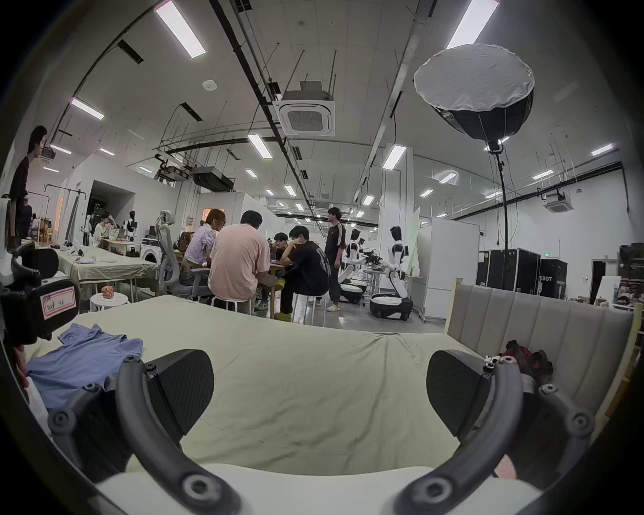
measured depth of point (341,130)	5.30m
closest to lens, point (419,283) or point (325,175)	point (419,283)
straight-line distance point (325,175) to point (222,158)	4.60m
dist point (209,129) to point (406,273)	7.65m
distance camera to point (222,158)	6.59m
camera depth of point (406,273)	3.32m
